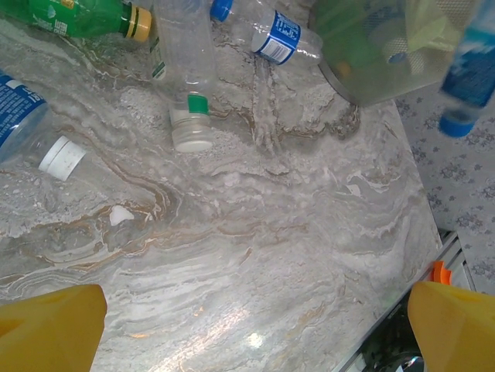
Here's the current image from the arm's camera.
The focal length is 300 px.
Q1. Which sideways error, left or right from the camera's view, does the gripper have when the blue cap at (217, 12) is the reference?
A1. right

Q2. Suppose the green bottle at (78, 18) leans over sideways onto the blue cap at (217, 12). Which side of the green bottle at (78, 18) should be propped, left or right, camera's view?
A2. right

